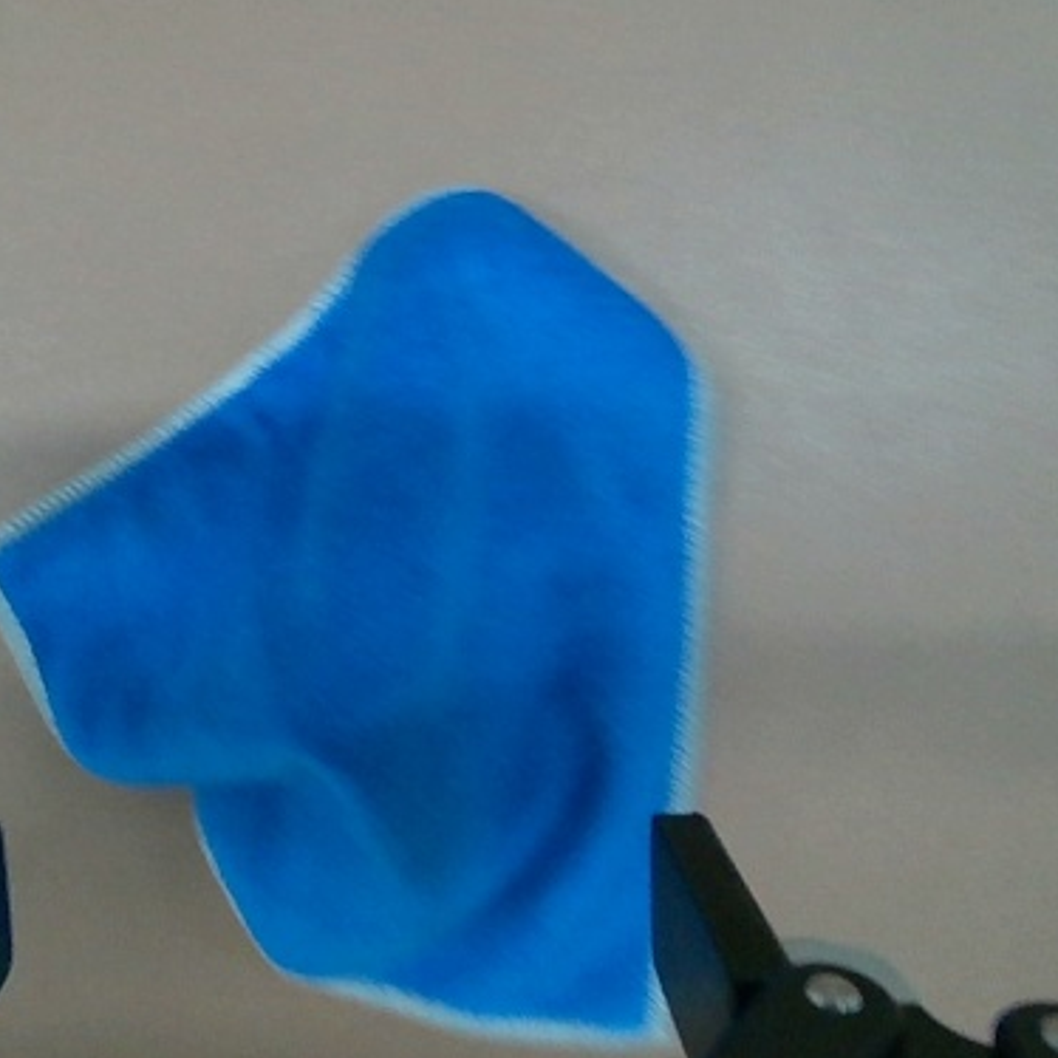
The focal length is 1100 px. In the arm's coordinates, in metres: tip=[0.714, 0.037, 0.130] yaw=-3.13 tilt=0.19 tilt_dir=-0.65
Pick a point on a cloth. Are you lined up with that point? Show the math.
Cloth: at (377, 601)
Spot straight below the gripper: (428, 664)
Offset right in the picture ≈ -0.013 m
Offset up in the picture ≈ 0.016 m
Picture right, in the arm's axes = (cos(yaw), sin(yaw)) = (cos(-3.13), sin(-3.13)) = (-1.000, -0.012)
Picture up, in the arm's axes = (-sin(yaw), cos(yaw)) = (0.012, -1.000)
Move = offset right × picture right + offset up × picture up = -0.013 × (-1.000, -0.012) + 0.016 × (0.012, -1.000) = (0.013, -0.016) m
Goal = tip + move = (0.714, 0.037) + (0.013, -0.016) = (0.727, 0.021) m
Length of the move = √(0.013² + (-0.016)²) = 0.021 m
Lined up (within 0.02 m)? 0.021 ≥ 0.02, so no
